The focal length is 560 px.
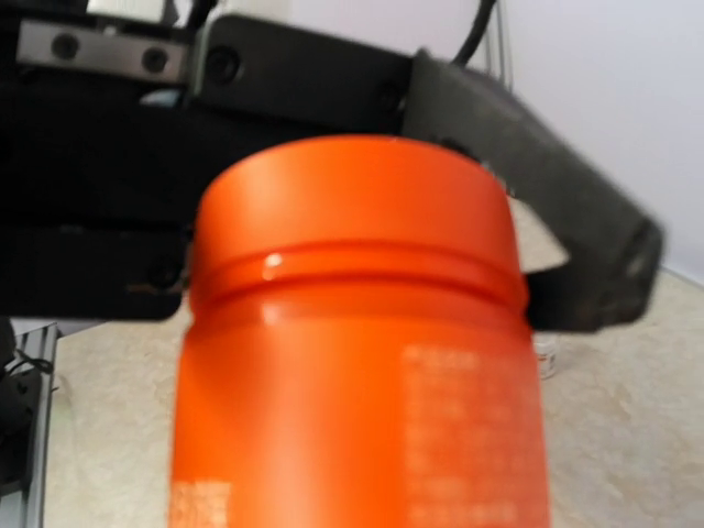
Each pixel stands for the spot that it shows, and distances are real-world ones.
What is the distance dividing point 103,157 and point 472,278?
0.263 ft

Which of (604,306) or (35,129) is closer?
(604,306)

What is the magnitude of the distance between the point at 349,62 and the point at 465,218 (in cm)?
7.0

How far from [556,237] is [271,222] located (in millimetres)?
49

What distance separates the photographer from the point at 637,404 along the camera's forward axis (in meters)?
0.45

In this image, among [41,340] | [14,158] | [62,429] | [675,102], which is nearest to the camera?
[14,158]

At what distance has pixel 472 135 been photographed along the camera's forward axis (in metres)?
0.11

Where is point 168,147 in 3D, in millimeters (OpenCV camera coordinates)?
(-37, -24, 112)

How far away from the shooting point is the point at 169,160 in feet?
0.37

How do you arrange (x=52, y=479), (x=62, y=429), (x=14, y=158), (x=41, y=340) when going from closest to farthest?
1. (x=14, y=158)
2. (x=52, y=479)
3. (x=62, y=429)
4. (x=41, y=340)

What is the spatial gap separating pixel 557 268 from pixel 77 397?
60.6 centimetres

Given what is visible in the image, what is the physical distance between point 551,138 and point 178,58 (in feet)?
0.27

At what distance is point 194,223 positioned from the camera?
11.9 centimetres

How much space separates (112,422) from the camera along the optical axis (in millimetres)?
530

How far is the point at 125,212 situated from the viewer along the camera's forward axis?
112mm

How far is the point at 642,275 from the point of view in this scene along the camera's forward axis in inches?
2.89

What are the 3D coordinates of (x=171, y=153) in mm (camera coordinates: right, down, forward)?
(-37, -23, 113)

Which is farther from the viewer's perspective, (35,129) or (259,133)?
(259,133)

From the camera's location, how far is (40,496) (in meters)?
0.45

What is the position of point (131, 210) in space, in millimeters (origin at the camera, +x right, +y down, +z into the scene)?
(-45, -11, 112)

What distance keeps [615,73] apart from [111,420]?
712mm

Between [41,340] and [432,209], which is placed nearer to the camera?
[432,209]

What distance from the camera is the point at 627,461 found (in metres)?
0.40
